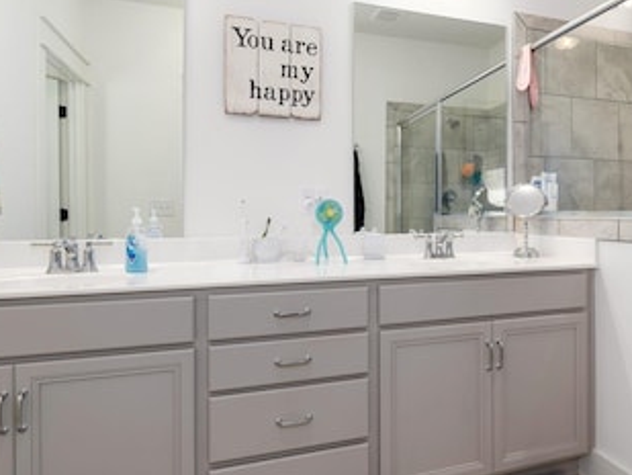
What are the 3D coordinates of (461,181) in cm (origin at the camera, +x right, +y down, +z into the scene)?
(76, -29, 227)

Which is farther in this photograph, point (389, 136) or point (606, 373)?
point (389, 136)

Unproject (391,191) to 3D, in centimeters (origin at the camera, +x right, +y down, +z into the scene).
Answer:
(37, -22, 213)

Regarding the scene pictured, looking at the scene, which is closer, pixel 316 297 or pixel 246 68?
pixel 316 297

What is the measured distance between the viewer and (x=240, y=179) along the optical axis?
2.03 meters

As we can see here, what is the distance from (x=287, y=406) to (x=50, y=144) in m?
1.31

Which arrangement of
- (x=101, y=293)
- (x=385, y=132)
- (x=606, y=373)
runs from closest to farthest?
(x=101, y=293) → (x=606, y=373) → (x=385, y=132)

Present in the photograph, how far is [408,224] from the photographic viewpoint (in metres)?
2.18

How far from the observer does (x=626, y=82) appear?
7.09 feet

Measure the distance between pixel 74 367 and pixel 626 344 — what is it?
5.86ft

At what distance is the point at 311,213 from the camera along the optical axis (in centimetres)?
207

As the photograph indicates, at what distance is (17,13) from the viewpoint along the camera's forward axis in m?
1.88

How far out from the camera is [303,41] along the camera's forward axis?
2019 millimetres

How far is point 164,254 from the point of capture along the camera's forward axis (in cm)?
198

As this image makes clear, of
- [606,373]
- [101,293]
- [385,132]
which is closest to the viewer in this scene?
[101,293]

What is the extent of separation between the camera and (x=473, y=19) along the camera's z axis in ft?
7.21

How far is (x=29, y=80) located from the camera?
191 centimetres

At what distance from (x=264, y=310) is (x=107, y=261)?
79cm

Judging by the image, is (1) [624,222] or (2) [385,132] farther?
(2) [385,132]

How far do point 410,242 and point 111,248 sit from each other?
4.04 ft

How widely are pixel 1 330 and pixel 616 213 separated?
6.78 ft

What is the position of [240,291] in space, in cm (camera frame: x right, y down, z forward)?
(-20, 16, 148)

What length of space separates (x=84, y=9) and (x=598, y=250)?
2206 mm
